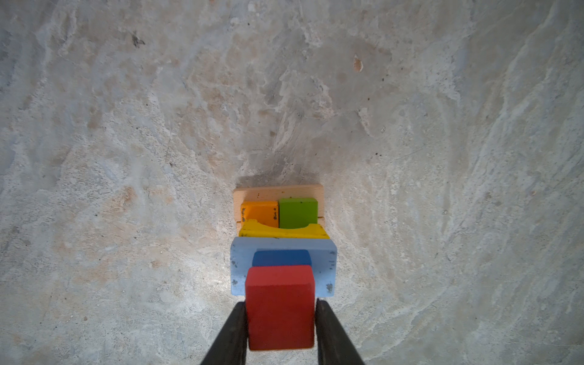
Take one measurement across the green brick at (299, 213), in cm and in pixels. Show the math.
Actual size ~ 2.9 cm
Edges: (279, 213), (317, 213)
Apparent size = 317 - 279 = 38 px
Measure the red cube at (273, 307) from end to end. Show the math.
Actual size ~ 2.9 cm
Edges: (246, 308), (314, 306)
Apparent size = sqrt((314 - 246)**2 + (308 - 306)**2) = 68 px
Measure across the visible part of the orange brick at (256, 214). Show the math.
Actual size ~ 2.8 cm
Edges: (241, 214), (278, 214)
Apparent size = 278 - 241 = 37 px
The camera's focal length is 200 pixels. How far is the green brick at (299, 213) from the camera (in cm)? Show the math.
Depth = focal length * actual size / apparent size = 200 * 2.9 / 38 = 15.3 cm
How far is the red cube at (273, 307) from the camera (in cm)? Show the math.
Depth = focal length * actual size / apparent size = 200 * 2.9 / 68 = 8.5 cm
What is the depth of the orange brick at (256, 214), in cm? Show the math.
Depth = focal length * actual size / apparent size = 200 * 2.8 / 37 = 15.1 cm
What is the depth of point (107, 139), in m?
0.170
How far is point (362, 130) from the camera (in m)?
0.177
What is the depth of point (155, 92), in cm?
16.6
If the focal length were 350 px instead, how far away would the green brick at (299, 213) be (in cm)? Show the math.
Depth = focal length * actual size / apparent size = 350 * 2.9 / 38 = 26.7 cm
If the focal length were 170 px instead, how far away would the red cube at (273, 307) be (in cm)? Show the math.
Depth = focal length * actual size / apparent size = 170 * 2.9 / 68 = 7.2 cm
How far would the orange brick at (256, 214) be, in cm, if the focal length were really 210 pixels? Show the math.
Depth = focal length * actual size / apparent size = 210 * 2.8 / 37 = 15.9 cm
